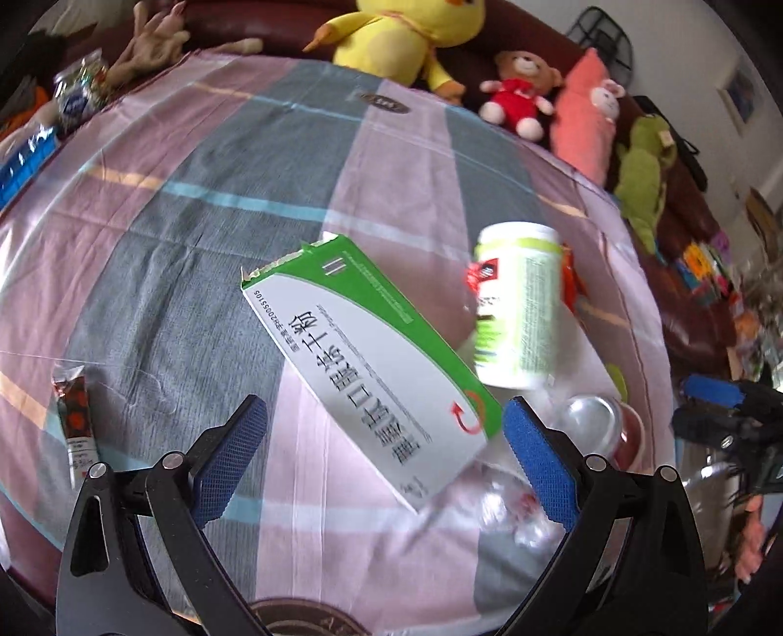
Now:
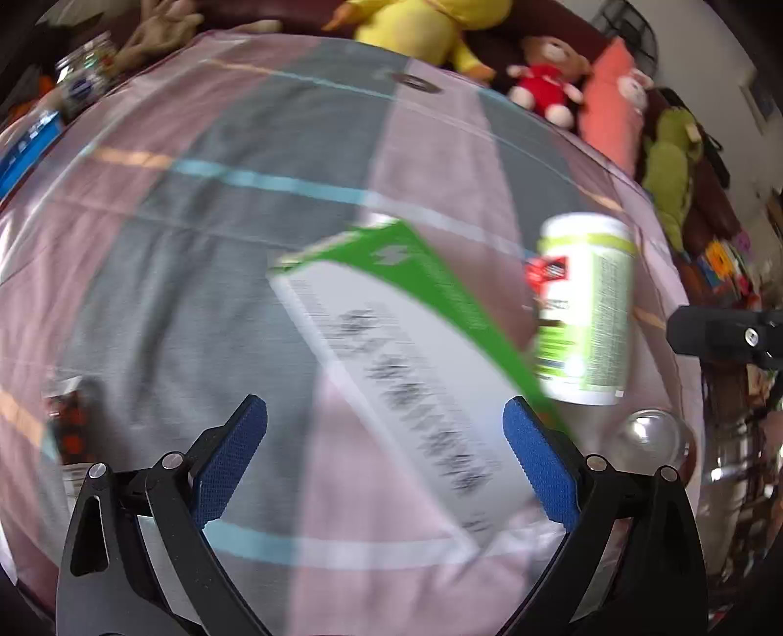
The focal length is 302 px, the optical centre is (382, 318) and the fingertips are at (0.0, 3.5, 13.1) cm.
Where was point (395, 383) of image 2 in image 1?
[336, 368]
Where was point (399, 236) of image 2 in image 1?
[344, 250]
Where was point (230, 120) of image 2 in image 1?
[212, 144]
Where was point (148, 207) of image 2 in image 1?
[142, 224]
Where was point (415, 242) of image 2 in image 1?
[358, 255]
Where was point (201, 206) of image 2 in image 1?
[187, 224]
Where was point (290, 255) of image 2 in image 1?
[259, 266]
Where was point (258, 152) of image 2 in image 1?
[236, 175]
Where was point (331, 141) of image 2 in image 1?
[300, 163]
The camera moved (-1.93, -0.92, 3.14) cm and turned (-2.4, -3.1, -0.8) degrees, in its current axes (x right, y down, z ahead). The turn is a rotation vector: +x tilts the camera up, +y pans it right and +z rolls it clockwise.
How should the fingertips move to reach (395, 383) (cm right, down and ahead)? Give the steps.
Match in image 1: (336, 368)
Lens distortion: small
Corrected for the turn = (336, 368) rotated by (2.4, 3.1, 0.8) degrees = (352, 354)
Disparity in x = 352 - 395 = -43 px
Pixels from centre = 352 - 382 = -30 px
Depth = (focal length * move right - pixels from centre * move ahead) / disparity = (302 * (-1.93) - (-30) * 3.14) / (-43) = (-582.86 - (-94.2)) / (-43) = -488.66 / (-43) = 11.4 cm
Right of the camera = (x - centre x) * depth / focal length = (395 - 382) * 11.4 / 302 = 0.5 cm
Down from the camera = (y - centre y) * depth / focal length = (383 - 318) * 11.4 / 302 = 2.5 cm
Offset = (right, down, depth) - fingertips = (0.5, 2.5, 11.4) - (0.0, 3.5, 13.1) = (0.5, -1.0, -1.7) cm
Between the fingers? maybe
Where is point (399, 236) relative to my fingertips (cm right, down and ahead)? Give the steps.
Match in image 1: (344, 250)
Lens distortion: small
Corrected for the turn = (344, 250) rotated by (2.4, 3.1, 0.8) degrees = (361, 237)
Disparity in x = 361 - 399 = -38 px
Pixels from centre = 361 - 382 = -21 px
Depth = (focal length * move right - pixels from centre * move ahead) / disparity = (302 * (-1.93) - (-21) * 3.14) / (-38) = (-582.86 - (-65.94)) / (-38) = -516.92 / (-38) = 13.6 cm
Right of the camera = (x - centre x) * depth / focal length = (399 - 382) * 13.6 / 302 = 0.8 cm
Down from the camera = (y - centre y) * depth / focal length = (236 - 318) * 13.6 / 302 = -3.7 cm
Offset = (right, down, depth) - fingertips = (0.8, -3.7, 13.6) - (0.0, 3.5, 13.1) = (0.8, -7.2, 0.5) cm
Between the fingers? no
